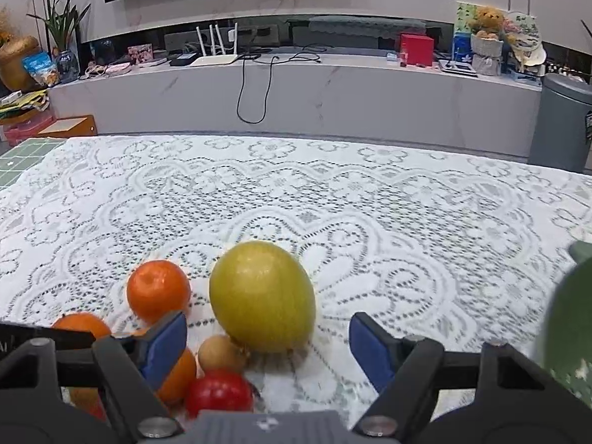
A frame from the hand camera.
**Is the pixel column number of the orange at pixel (158, 289) higher than that of the image's centre column?
(1) no (2) yes**
1

**Would the grey bin at pixel (571, 103) be on the right or left hand side of a person looking over the camera's shoulder?
(1) left (2) right**
2

**Suppose a bug flipped the camera feed horizontally. Would the yellow-green fruit at pixel (262, 291) then show up to the right or left of the orange at pixel (158, 289)?
(1) left (2) right**
1

**For the longest reach from an image edge to the grey bin at pixel (571, 103), should the arm enter from the right or left edge?
(1) right (2) left**
2

